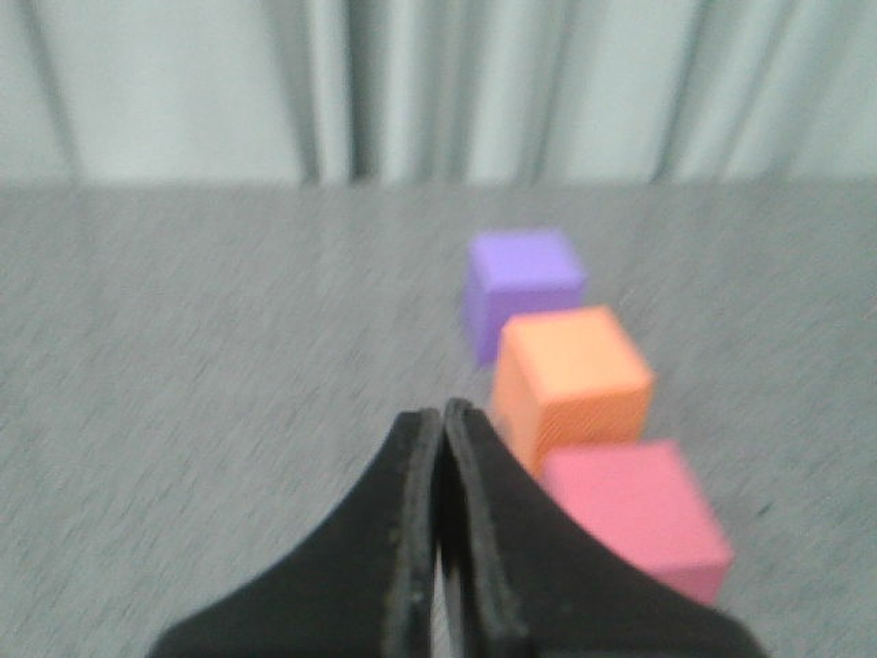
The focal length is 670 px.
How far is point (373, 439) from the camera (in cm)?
37.5
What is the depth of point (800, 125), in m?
0.692
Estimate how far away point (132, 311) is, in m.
0.459
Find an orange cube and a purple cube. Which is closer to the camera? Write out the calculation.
Orange cube: at (573, 383), depth ~ 33.4 cm
Purple cube: at (522, 270), depth ~ 41.7 cm
Compare the depths: 33.4 < 41.7
Closer: orange cube
